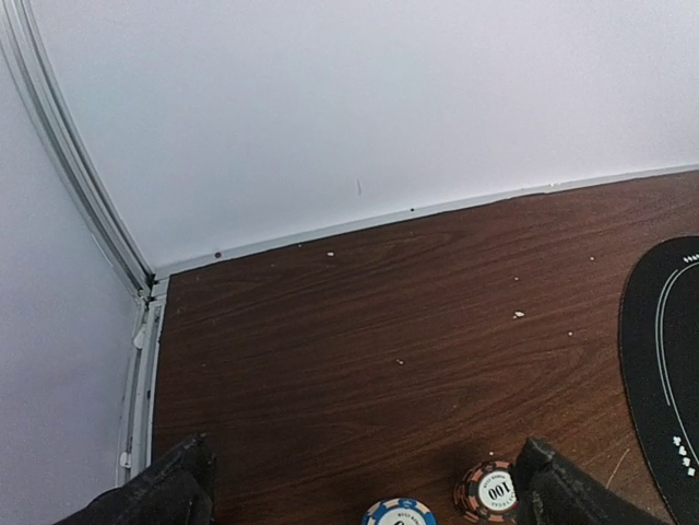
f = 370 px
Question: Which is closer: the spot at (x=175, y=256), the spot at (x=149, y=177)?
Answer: the spot at (x=149, y=177)

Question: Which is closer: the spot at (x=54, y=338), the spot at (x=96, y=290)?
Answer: the spot at (x=54, y=338)

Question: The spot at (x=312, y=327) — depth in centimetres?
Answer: 34.6 centimeters

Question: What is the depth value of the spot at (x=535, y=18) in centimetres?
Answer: 32.1 centimeters

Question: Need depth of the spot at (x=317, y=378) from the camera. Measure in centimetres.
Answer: 30.6 centimeters

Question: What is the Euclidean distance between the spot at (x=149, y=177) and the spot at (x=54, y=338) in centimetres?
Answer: 20.5 centimeters

